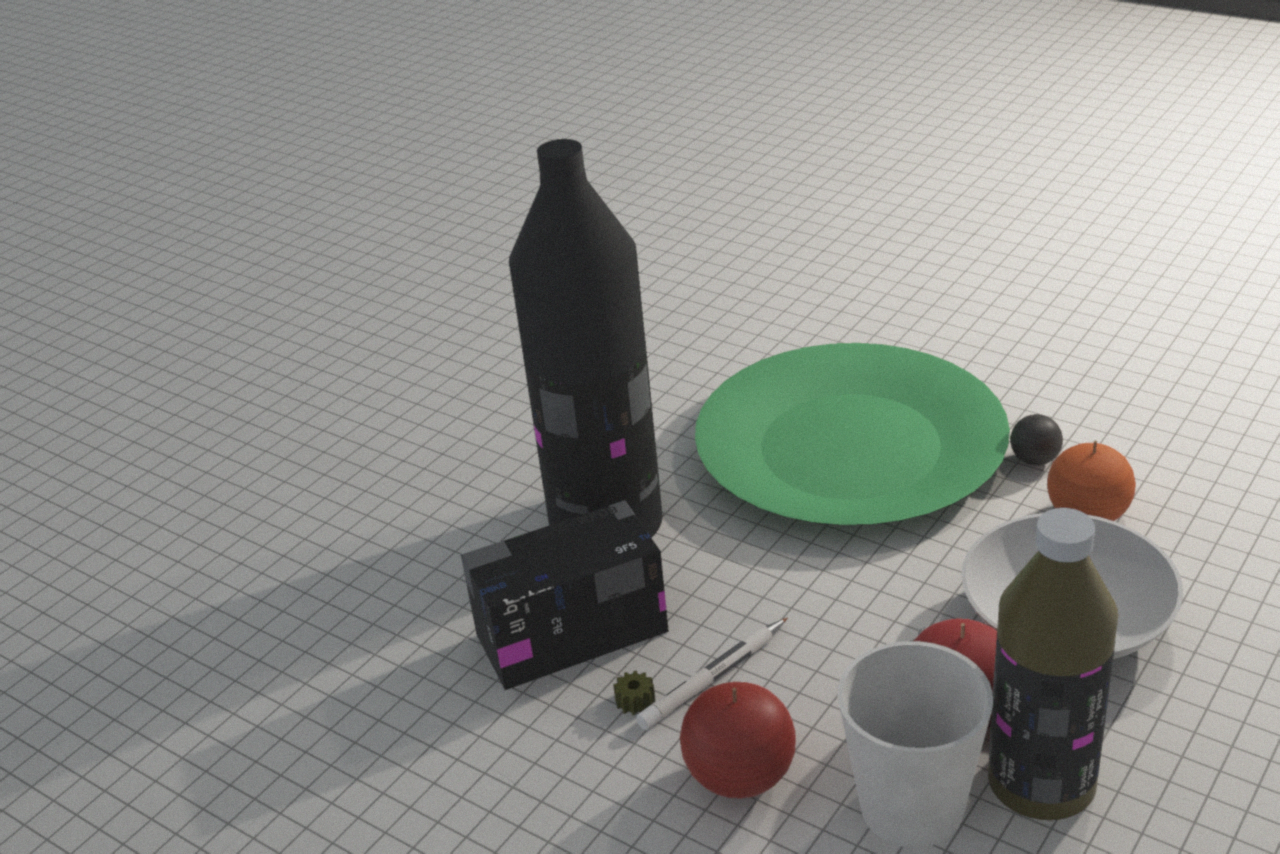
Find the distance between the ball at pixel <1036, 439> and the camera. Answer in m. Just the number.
1.17
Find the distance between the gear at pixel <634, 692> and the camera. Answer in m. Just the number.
1.01
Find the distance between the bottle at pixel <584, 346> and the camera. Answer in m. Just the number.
1.04
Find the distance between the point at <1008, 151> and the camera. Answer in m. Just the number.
1.64
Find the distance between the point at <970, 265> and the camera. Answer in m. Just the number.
1.45
